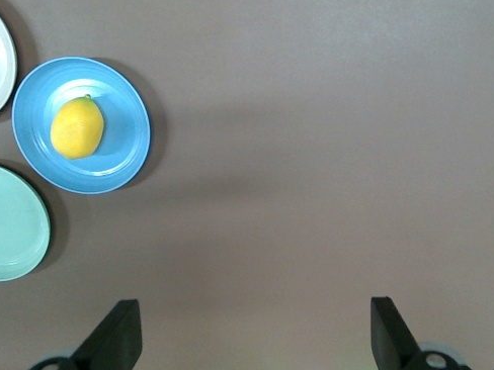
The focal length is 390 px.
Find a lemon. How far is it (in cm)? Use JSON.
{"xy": [79, 124], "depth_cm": 51.7}
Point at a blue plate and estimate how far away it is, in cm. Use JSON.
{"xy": [63, 79], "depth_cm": 56.4}
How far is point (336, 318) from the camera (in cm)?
65.0
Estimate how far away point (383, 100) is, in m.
0.565
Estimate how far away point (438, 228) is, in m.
0.608
